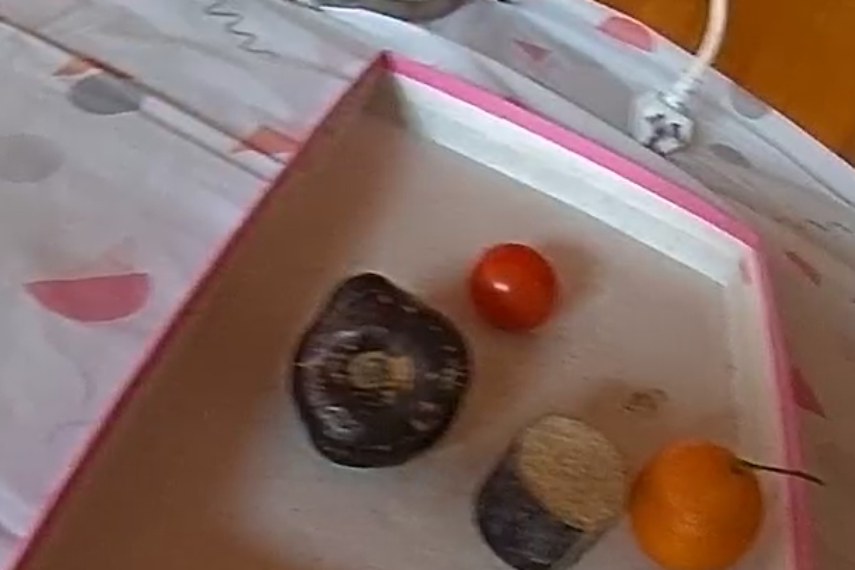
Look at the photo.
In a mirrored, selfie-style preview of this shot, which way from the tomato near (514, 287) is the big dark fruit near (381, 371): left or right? right
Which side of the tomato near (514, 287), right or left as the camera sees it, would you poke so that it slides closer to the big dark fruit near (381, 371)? right
